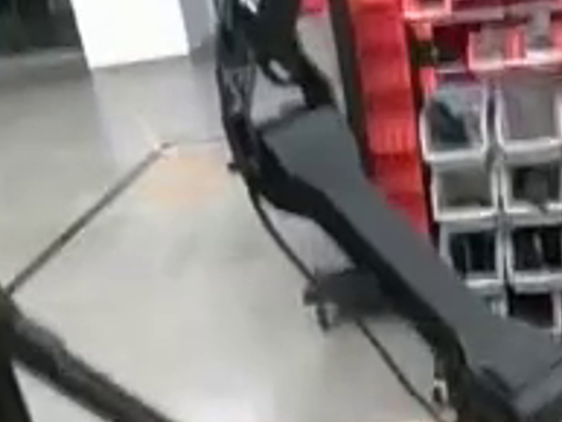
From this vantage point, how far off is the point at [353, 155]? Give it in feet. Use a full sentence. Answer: The picture puts the point at [353, 155] at a depth of 2.3 ft.
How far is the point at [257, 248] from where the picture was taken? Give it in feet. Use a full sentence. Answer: In this image, the depth of the point at [257, 248] is roughly 11.9 ft.
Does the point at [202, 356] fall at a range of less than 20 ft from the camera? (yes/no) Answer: yes
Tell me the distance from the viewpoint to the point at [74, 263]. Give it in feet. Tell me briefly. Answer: The point at [74, 263] is at a depth of 12.7 ft.
